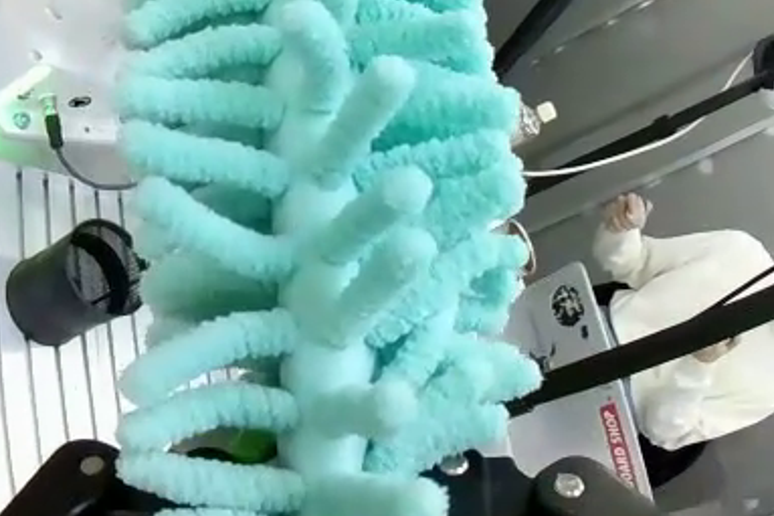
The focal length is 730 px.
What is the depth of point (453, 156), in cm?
10.4
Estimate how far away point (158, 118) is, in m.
0.10
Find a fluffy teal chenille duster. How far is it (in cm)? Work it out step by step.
Pixel: (320, 118)
Endpoints: (125, 151), (509, 152)
Apparent size = sqrt((509 - 125)**2 + (152 - 151)**2) = 384 px
Actual size ~ 5.6 cm
Distance = focal length * actual size / apparent size = 730 * 5.6 / 384 = 10.6 cm
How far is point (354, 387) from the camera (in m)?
0.09
